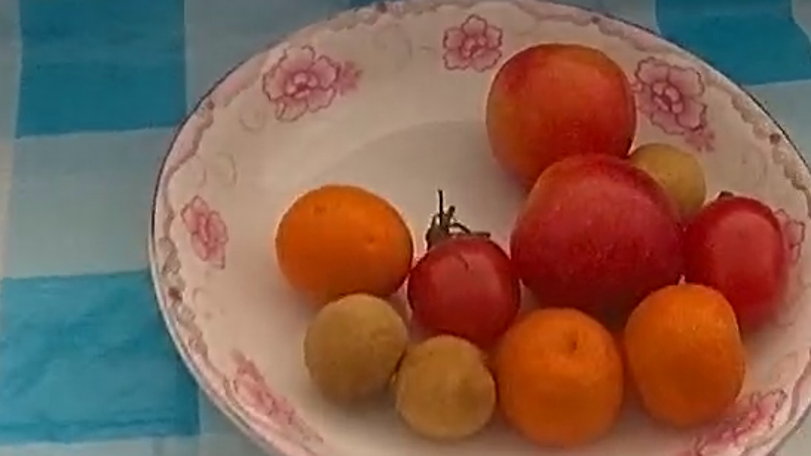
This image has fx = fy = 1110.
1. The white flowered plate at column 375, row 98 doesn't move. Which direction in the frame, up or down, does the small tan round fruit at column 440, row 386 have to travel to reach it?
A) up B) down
A) up
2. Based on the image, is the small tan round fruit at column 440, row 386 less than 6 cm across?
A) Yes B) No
A) Yes
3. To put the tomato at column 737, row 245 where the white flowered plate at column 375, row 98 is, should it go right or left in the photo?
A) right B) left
B) left
